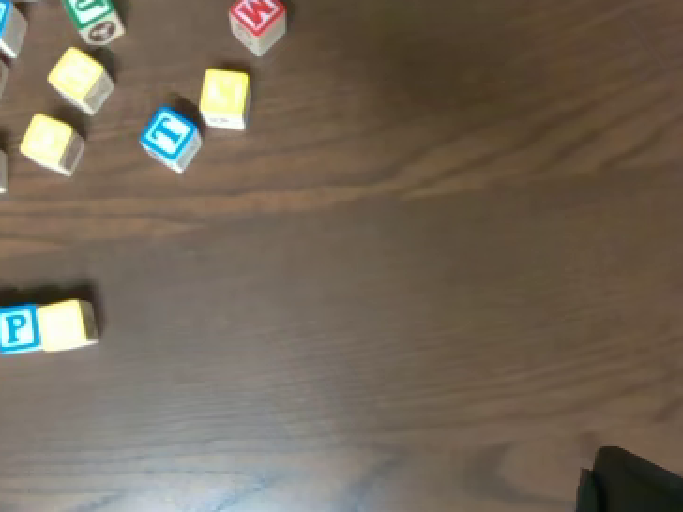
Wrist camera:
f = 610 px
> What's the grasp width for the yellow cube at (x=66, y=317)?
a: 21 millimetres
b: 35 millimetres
b: 35 millimetres
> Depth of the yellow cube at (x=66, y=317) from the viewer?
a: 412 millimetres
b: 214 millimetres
a: 412 millimetres
